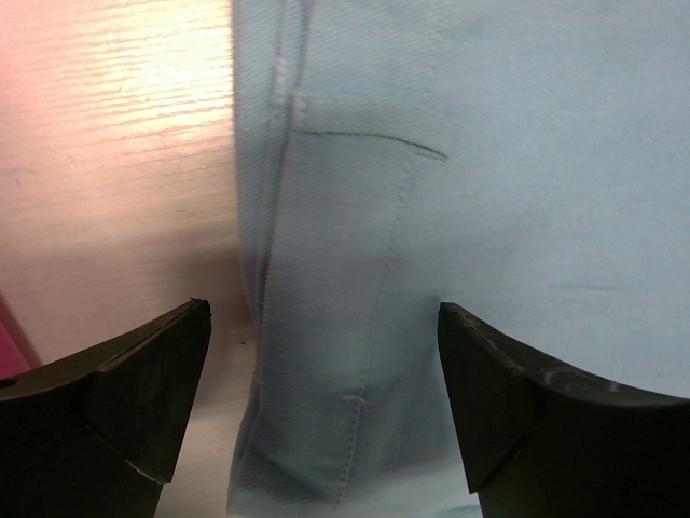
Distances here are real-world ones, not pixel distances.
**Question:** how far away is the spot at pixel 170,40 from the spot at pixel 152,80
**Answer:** The 3D distance between the spot at pixel 152,80 and the spot at pixel 170,40 comes to 1.4 cm.

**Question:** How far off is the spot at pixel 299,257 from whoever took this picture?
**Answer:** The distance from the camera to the spot at pixel 299,257 comes out to 13.6 cm.

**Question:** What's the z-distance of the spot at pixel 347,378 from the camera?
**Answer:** The depth at the spot at pixel 347,378 is 14.9 cm.

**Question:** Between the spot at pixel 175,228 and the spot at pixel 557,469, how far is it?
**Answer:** The segment joining the spot at pixel 557,469 and the spot at pixel 175,228 has a length of 13.9 cm.

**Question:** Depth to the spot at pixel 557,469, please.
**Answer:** The distance from the camera to the spot at pixel 557,469 is 6.7 cm.

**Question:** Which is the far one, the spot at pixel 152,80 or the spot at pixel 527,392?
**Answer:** Depth comparison of the spot at pixel 152,80 and the spot at pixel 527,392: the farther is the spot at pixel 152,80.

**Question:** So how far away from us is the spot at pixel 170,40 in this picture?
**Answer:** The distance from the camera to the spot at pixel 170,40 is 13.9 cm.

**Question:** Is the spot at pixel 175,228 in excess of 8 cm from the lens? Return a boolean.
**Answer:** True

